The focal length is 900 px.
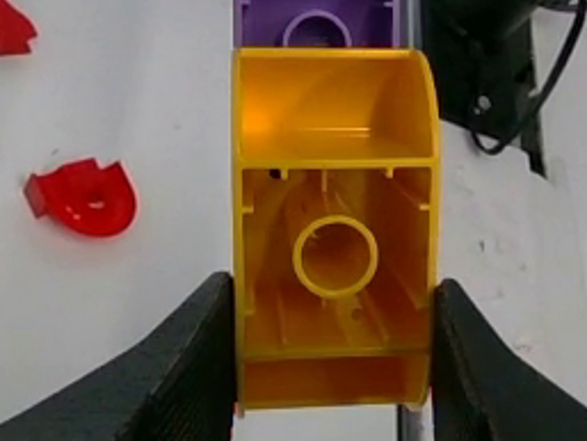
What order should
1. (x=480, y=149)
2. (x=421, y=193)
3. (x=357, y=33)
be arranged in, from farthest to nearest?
1. (x=480, y=149)
2. (x=357, y=33)
3. (x=421, y=193)

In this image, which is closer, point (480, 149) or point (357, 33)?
point (357, 33)

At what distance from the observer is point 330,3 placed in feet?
0.55

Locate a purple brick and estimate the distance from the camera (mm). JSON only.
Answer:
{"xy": [316, 1], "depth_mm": 167}

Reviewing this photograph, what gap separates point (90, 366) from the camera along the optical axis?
41.1 centimetres

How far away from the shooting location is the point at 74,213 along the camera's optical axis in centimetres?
42.3

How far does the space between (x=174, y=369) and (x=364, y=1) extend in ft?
0.30

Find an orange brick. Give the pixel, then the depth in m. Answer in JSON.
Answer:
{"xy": [330, 225], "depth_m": 0.140}

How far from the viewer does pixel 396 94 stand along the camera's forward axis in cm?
14.9

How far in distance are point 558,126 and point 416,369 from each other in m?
0.55

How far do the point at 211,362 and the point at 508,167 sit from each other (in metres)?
0.50

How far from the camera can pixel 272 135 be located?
14.6cm

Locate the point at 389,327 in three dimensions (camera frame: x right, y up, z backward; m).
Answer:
(0.016, -0.017, -0.143)

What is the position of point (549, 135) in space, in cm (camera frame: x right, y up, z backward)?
(18.8, 6.2, -64.2)

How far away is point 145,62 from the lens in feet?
1.64

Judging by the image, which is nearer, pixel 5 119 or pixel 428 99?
pixel 428 99

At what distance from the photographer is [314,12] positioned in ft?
0.54

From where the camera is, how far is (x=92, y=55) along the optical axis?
0.49m
